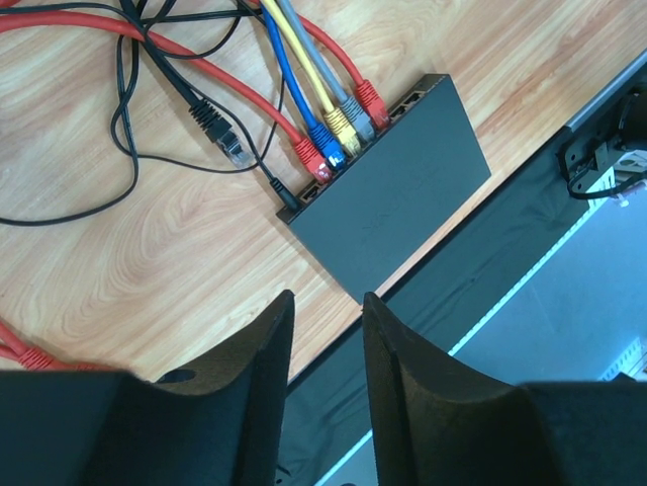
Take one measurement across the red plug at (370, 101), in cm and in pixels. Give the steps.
Physical size ≈ 3.4 cm
Edge pixels: (360, 84), (387, 126)
Size in pixels = √((387 - 360)² + (126 - 84)²) = 50 px
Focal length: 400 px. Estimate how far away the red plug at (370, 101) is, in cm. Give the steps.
Distance from the camera = focal length · physical size / size in pixels = 400 · 3.4 / 50 = 27.2 cm
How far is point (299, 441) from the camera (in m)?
0.378
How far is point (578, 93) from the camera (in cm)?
38.6
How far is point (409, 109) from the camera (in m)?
0.278
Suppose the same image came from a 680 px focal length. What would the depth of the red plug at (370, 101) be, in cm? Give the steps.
Distance from the camera = focal length · physical size / size in pixels = 680 · 3.4 / 50 = 46.2 cm
